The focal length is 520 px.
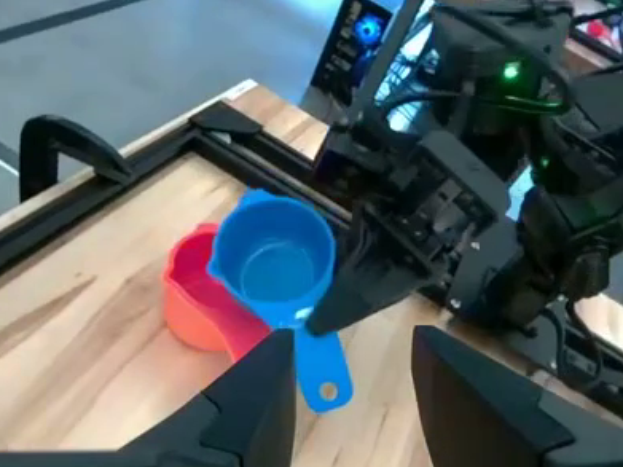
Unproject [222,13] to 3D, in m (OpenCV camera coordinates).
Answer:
(-0.512, -1.253, 3.002)

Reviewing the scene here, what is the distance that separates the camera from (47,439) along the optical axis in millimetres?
301

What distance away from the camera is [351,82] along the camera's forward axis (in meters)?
2.617

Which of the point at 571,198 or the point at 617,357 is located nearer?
the point at 571,198

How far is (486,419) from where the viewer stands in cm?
7.0

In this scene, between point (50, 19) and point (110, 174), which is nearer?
point (110, 174)

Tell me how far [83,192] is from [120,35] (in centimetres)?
221.8

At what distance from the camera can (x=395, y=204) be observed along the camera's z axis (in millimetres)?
282

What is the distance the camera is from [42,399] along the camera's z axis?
31.6cm

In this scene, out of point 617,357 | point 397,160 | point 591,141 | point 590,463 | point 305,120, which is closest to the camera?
point 590,463

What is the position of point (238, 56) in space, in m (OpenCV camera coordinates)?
(-0.374, -0.897, 2.668)

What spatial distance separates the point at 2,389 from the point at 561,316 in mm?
490

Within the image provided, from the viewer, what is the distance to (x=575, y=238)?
0.408 metres

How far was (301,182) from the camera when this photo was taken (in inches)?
22.23

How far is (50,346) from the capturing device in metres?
0.341

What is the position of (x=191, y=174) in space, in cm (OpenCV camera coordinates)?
(-12.0, -5.9, 52.0)

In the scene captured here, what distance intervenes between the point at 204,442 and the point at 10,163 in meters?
1.742

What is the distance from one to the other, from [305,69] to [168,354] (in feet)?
8.729

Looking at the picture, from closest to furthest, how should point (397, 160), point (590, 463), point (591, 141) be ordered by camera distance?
point (590, 463) < point (397, 160) < point (591, 141)

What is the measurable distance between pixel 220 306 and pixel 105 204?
0.162 meters

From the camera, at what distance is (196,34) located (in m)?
2.680

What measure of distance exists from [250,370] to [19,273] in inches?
13.88

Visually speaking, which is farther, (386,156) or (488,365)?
(386,156)
